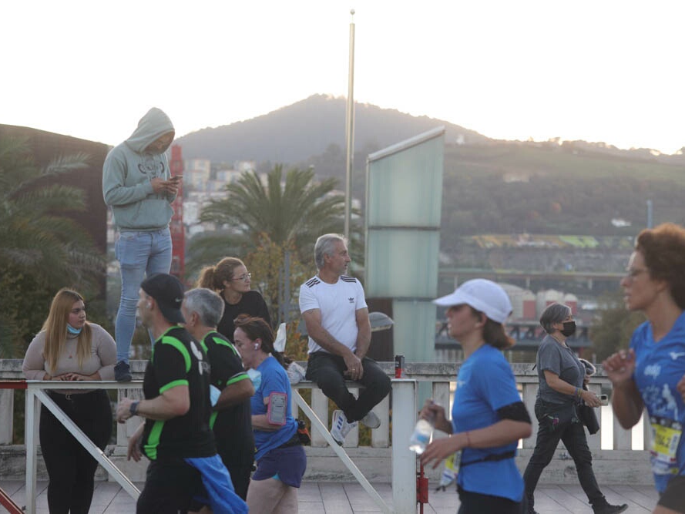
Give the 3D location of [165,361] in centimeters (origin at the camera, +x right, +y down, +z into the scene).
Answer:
(-83, 49, 862)

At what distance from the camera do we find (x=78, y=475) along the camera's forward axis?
13.2m

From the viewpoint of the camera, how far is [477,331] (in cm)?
776

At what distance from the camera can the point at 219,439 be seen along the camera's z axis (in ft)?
34.6

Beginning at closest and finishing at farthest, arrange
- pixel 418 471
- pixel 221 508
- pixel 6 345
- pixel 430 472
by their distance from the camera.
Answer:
1. pixel 221 508
2. pixel 418 471
3. pixel 430 472
4. pixel 6 345

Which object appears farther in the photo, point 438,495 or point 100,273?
point 100,273

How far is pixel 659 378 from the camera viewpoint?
7501mm

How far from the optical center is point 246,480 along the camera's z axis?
10.6 metres

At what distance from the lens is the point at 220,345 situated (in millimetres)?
10251

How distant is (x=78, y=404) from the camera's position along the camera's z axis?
13.3m

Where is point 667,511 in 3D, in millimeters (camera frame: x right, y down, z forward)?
(1328, 1038, 7494)

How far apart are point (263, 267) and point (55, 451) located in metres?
59.1

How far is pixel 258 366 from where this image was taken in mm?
11625

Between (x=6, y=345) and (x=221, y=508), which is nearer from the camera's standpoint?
(x=221, y=508)

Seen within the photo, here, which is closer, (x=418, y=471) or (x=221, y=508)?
(x=221, y=508)

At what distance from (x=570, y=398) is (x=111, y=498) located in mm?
4940

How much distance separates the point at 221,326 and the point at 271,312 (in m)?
59.1

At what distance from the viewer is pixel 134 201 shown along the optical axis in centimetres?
1435

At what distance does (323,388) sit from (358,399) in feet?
1.07

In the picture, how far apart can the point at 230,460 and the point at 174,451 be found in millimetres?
1553

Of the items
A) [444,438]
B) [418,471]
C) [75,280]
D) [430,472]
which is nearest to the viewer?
[444,438]

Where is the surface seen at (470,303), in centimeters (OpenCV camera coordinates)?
(54, 19, 769)

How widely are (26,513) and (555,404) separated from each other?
4518mm
